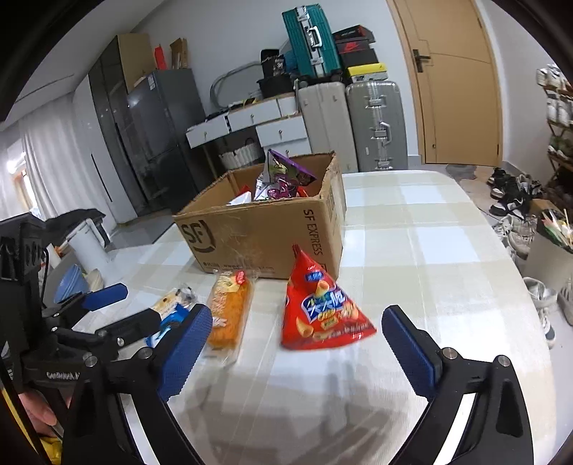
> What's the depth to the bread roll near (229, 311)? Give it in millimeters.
Depth: 216 millimeters.
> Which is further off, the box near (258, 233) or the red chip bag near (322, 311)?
The box is the farther one.
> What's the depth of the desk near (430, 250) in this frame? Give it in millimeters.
Somewhere near 243 millimeters.
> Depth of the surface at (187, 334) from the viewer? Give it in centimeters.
It's roughly 7.7 centimeters from the lens.
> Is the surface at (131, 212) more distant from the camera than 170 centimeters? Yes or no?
yes
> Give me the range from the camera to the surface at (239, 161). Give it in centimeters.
I'd estimate 164.2 centimeters.
